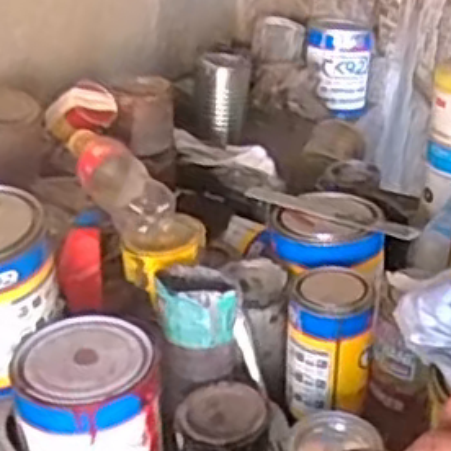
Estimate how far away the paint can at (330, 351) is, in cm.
80.9
